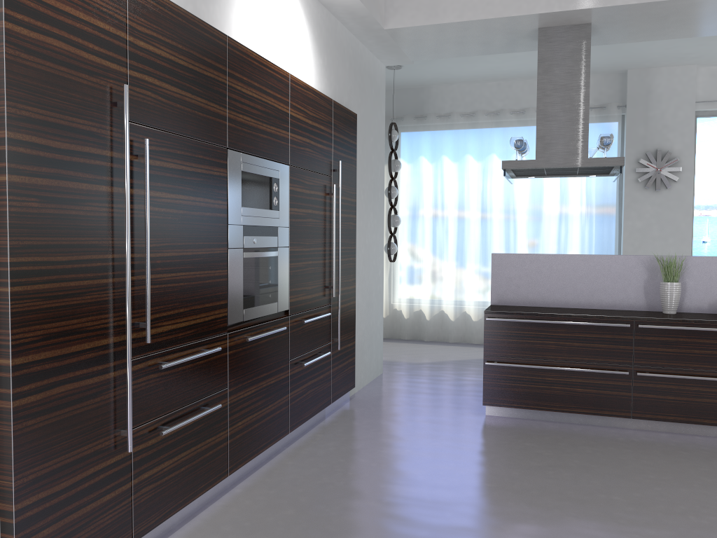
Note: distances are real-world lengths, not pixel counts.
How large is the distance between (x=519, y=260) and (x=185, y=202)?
10.5ft

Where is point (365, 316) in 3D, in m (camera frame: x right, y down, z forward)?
(0.06, 0.46, 5.95)

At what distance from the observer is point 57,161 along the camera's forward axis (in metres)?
2.22

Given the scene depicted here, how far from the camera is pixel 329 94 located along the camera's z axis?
16.2ft

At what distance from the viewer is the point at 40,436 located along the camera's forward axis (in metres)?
2.18

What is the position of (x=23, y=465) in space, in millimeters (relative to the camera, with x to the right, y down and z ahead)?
(-1141, 669, 2114)

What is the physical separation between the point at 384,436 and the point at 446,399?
1.19 metres

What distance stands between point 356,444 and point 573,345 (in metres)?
1.83

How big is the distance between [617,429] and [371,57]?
12.9ft

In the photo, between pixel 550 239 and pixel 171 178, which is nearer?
pixel 171 178

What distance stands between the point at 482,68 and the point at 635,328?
4.17m

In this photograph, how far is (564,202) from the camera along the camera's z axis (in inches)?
313

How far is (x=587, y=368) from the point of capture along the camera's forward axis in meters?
4.71

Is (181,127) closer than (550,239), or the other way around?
(181,127)

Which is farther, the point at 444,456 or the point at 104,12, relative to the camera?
the point at 444,456

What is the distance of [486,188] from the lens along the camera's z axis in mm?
8266

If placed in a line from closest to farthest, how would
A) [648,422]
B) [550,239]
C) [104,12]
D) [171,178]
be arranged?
[104,12] < [171,178] < [648,422] < [550,239]

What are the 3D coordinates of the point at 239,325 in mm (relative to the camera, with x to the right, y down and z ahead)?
(-682, 322, 3546)

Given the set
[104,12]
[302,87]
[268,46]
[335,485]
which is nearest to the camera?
[104,12]

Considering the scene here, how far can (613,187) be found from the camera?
7.74 m

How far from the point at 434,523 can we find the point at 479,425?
1731mm

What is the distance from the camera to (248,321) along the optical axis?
12.0 feet

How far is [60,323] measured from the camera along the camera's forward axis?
2.26m
